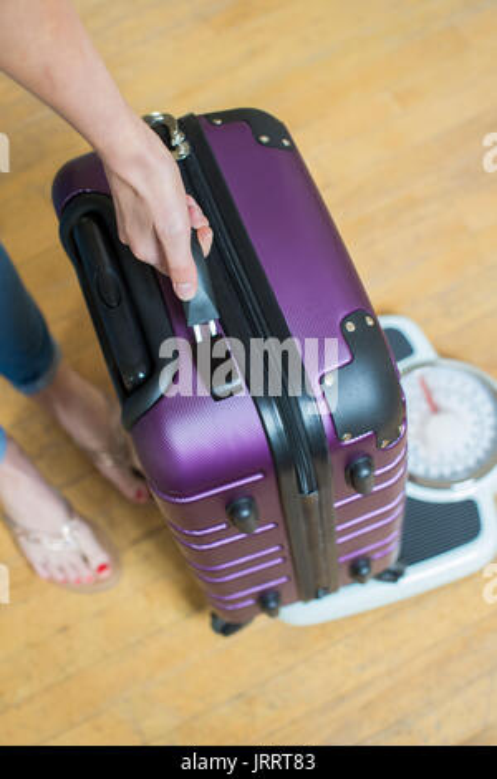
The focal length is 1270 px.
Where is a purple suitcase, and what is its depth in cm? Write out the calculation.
Location: (252, 448)
Edges: (183, 120), (317, 597)
Size in pixels = sqrt((317 - 183)^2 + (597 - 120)^2) = 495 px
Real size: about 52.7 cm
Depth = focal length * real size / size in pixels = 1270 * 52.7 / 495 = 135.2 cm
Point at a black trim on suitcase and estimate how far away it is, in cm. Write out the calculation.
Location: (118, 302)
Edges: (83, 193), (151, 405)
Size in pixels = sqrt((151 - 83)^2 + (405 - 193)^2) = 223 px
Real size: about 23.9 cm
Depth = focal length * real size / size in pixels = 1270 * 23.9 / 223 = 136.1 cm
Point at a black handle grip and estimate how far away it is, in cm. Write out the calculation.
Location: (111, 305)
Edges: (83, 217), (138, 385)
Size in pixels = sqrt((138 - 83)^2 + (385 - 217)^2) = 177 px
Real size: about 18.9 cm
Depth = focal length * real size / size in pixels = 1270 * 18.9 / 177 = 135.6 cm
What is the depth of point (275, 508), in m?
1.358
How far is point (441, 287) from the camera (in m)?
1.965
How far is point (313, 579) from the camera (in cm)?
153.2
